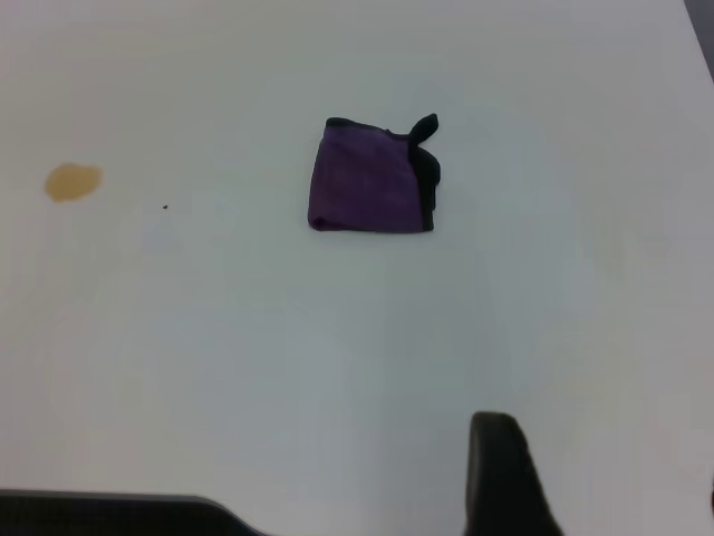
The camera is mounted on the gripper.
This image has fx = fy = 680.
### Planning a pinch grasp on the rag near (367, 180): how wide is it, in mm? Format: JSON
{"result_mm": 116}

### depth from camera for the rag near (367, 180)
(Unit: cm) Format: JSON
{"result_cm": 60.0}

